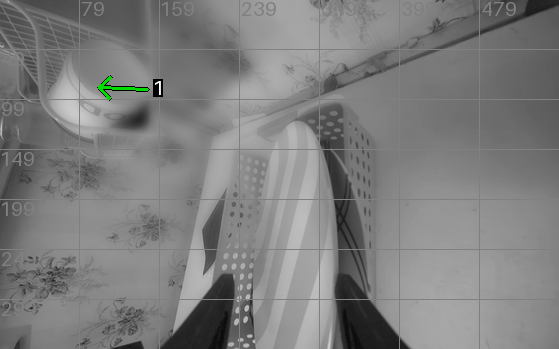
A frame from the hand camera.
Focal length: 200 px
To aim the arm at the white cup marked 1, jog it 6.8 in to the left and 2.9 in up.
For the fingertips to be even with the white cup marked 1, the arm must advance 5.3 in.
